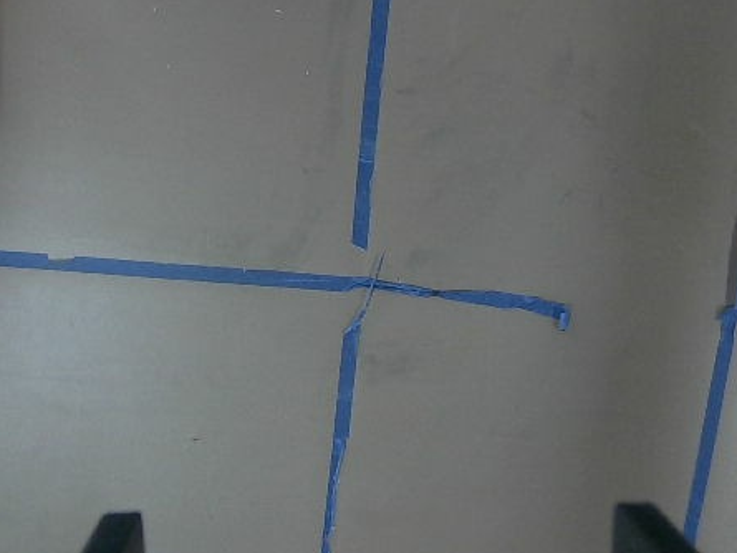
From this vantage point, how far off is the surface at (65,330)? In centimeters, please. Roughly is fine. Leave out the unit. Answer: 47
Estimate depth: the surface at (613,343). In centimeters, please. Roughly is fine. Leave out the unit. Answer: 50
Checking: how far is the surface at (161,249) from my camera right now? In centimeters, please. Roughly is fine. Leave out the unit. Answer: 46
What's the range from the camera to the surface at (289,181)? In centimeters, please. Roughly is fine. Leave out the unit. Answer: 46
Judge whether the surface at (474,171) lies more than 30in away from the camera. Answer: no
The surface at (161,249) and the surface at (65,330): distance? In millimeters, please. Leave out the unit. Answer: 80
